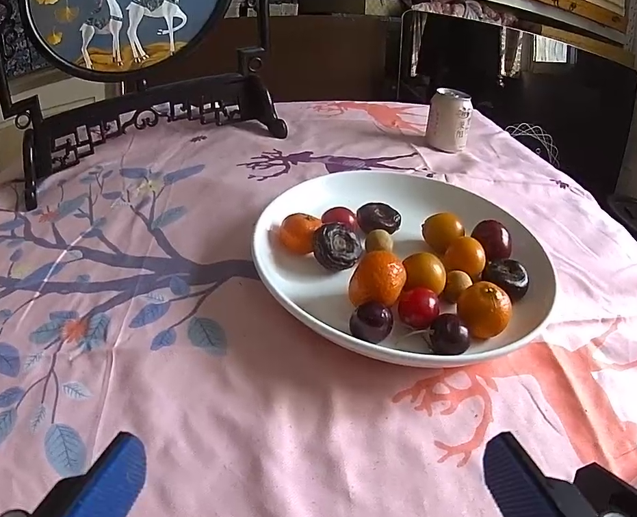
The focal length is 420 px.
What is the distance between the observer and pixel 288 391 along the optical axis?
10.12 inches

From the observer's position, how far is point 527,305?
311 mm

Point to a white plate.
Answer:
(299, 305)

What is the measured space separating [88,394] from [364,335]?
0.191 metres

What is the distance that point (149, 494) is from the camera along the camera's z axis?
0.631ft

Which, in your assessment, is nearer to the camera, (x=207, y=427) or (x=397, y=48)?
(x=207, y=427)

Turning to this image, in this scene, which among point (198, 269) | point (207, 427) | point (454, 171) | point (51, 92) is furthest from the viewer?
point (51, 92)

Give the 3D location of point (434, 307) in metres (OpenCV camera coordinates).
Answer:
(0.081, 0.033, 0.287)

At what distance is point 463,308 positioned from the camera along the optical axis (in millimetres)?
286

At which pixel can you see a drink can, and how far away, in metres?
(449, 120), 0.583 metres

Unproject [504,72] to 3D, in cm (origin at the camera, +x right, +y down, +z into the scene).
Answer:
(60.6, -63.1, 120.1)

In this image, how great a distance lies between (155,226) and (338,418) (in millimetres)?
280

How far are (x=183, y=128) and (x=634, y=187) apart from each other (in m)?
1.663

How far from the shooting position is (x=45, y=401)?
0.233 meters

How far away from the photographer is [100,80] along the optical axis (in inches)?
19.43

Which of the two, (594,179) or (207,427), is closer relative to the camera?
(207,427)

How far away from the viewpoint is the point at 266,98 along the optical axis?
61.7 centimetres

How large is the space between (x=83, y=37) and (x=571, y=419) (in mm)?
675

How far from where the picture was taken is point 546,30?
3.811 ft
